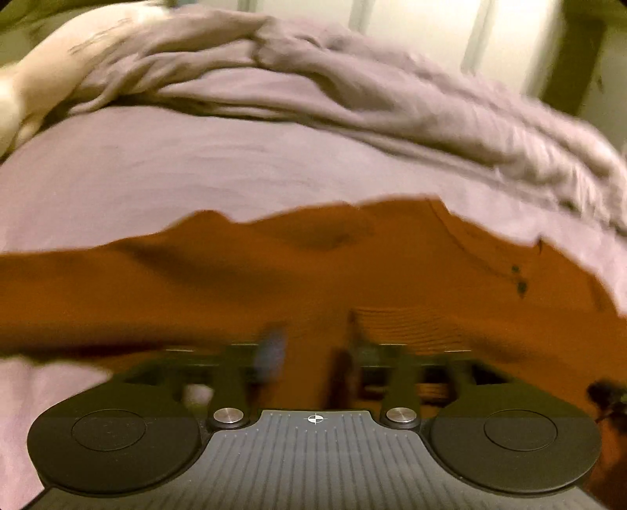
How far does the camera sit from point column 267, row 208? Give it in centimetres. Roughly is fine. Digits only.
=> 26
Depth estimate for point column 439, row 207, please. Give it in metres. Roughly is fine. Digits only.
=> 0.29
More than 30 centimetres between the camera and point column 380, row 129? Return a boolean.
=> true
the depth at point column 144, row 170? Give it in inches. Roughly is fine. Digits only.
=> 11
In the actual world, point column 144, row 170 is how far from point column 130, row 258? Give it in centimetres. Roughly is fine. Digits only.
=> 16
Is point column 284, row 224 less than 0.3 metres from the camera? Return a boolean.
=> true
